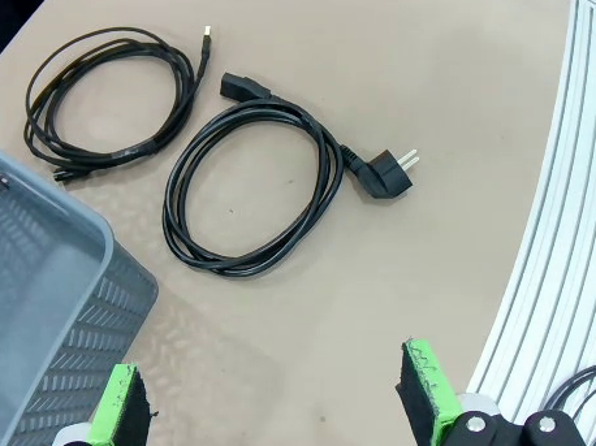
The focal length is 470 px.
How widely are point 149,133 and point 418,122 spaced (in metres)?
0.25

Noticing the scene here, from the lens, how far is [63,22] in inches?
18.19

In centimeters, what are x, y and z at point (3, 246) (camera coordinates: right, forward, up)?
(-27.8, 38.5, -2.3)

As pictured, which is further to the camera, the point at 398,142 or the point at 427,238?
the point at 398,142

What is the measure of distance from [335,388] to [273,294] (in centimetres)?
8.9

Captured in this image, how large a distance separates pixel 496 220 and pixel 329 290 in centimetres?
16.0

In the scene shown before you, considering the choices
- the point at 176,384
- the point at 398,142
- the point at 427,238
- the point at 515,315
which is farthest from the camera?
the point at 515,315

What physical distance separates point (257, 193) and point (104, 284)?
0.560ft

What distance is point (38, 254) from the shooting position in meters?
0.38

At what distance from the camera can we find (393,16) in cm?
45.4

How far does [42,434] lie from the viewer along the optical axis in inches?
10.33

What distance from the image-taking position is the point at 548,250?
53.1 centimetres

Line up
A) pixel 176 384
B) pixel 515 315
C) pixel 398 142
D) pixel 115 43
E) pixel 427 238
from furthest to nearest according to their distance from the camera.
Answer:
pixel 515 315, pixel 115 43, pixel 398 142, pixel 427 238, pixel 176 384

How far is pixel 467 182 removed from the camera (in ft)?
1.31

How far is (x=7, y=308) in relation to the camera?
36.8 centimetres

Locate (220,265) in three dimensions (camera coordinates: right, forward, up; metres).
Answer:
(-0.061, 0.368, -0.034)

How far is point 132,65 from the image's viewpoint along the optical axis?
44.2cm

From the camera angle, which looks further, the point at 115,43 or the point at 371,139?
the point at 115,43

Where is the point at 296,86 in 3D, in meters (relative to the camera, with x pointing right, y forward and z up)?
(-0.001, 0.429, 0.128)

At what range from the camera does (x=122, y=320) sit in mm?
320

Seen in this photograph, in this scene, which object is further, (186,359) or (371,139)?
(371,139)

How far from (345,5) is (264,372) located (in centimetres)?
36.8

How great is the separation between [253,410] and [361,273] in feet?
0.46
